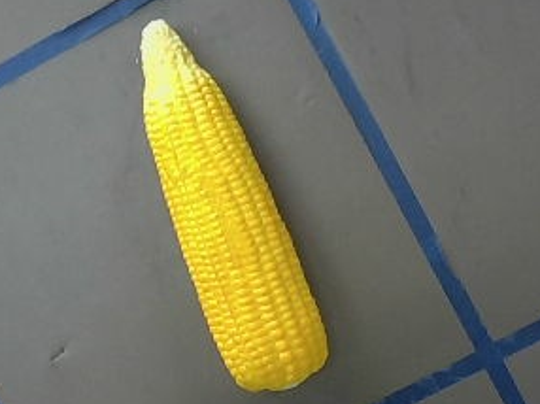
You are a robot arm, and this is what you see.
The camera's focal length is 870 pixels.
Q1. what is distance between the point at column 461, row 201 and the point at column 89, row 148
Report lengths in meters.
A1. 0.188 m.

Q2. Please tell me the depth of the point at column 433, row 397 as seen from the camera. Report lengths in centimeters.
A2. 43.9 cm.

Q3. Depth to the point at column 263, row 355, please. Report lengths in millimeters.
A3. 395 mm.

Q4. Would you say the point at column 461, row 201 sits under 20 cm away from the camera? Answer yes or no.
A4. No.

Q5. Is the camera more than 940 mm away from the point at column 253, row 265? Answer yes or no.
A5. No.

